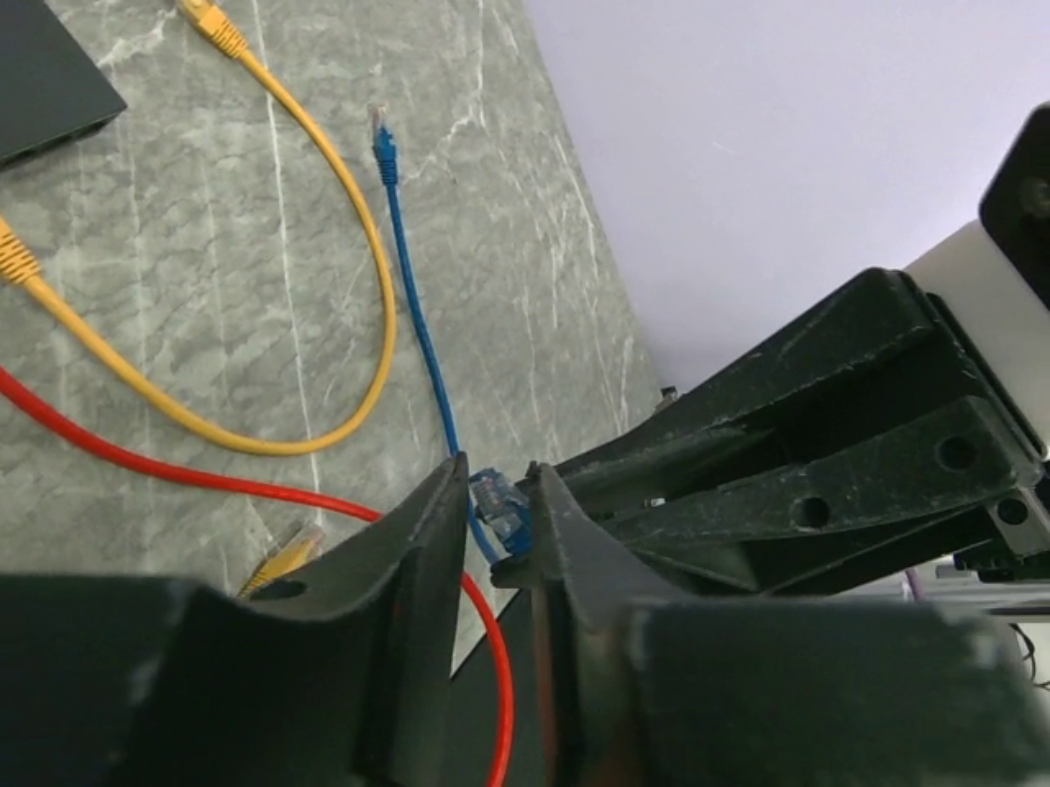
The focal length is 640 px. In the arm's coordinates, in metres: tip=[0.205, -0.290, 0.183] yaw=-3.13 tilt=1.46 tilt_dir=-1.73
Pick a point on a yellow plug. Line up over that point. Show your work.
Yellow plug: at (227, 36)
Spot straight below the gripper: (128, 563)
Offset right in the picture ≈ -0.037 m (measured in the arm's xy plane; from this camera angle, the point appears right of the landing spot)
Offset up in the picture ≈ 0.251 m
Picture right, in the arm's axes = (cos(yaw), sin(yaw)) = (cos(-3.13), sin(-3.13)) = (-1.000, -0.012)
Picture up, in the arm's axes = (-sin(yaw), cos(yaw)) = (0.012, -1.000)
Move = offset right × picture right + offset up × picture up = -0.037 × (-1.000, -0.012) + 0.251 × (0.012, -1.000) = (0.040, -0.251) m
Goal = tip + move = (0.205, -0.290) + (0.040, -0.251) = (0.245, -0.541) m
Distance to move = √(0.040² + (-0.251)²) = 0.254 m
Lined up before the move (within 0.02 m)? 0.254 ≥ 0.02, so no
